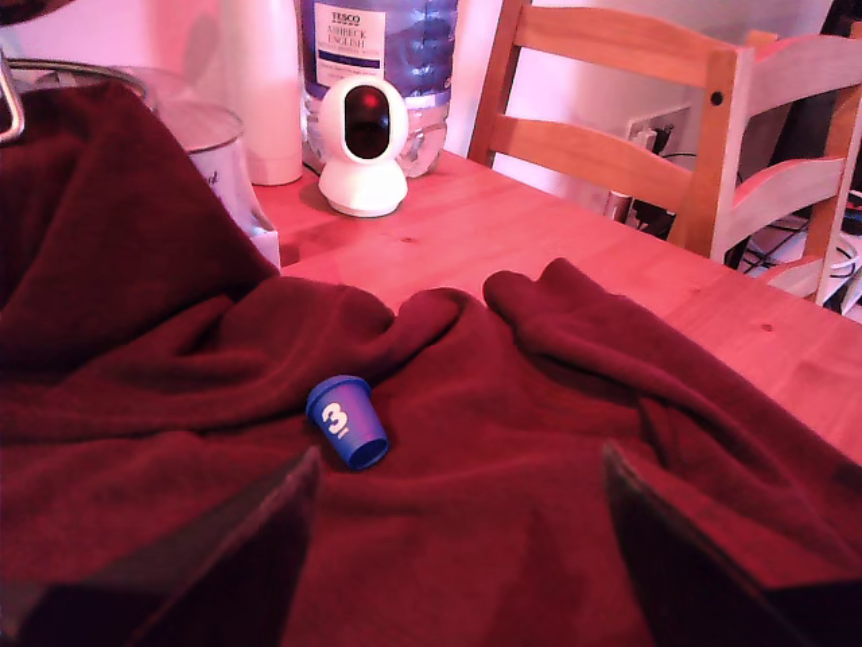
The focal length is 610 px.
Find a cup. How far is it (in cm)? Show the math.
Position in the image: (340, 407)
Opposite edges: (322, 381), (383, 456)
Span in the image = √((383 - 322)² + (456 - 381)²) = 97 px
Actual span ≈ 5.1 cm
Depth = focal length · actual span / span in the image = 610 · 5.1 / 97 = 32.1 cm
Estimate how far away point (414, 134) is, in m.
0.625
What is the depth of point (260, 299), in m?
0.365
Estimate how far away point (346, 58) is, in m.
0.567
